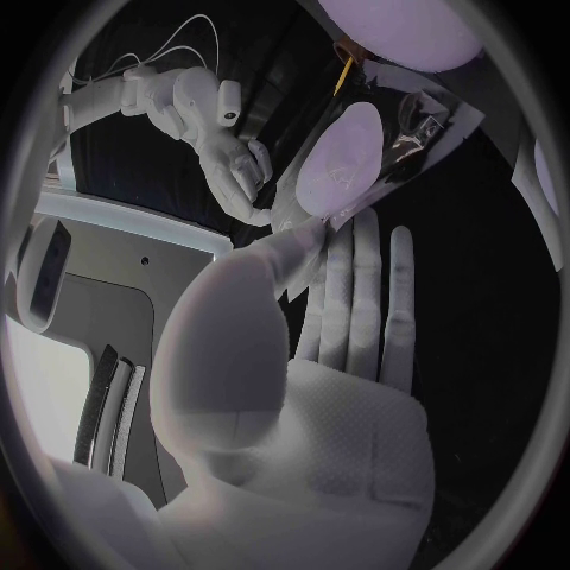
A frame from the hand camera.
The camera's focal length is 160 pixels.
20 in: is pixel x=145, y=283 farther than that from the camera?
Yep.
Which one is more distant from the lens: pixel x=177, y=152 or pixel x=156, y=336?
pixel x=156, y=336
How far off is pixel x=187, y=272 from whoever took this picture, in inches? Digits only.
50.5
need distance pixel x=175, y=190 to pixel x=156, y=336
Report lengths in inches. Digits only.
37.1
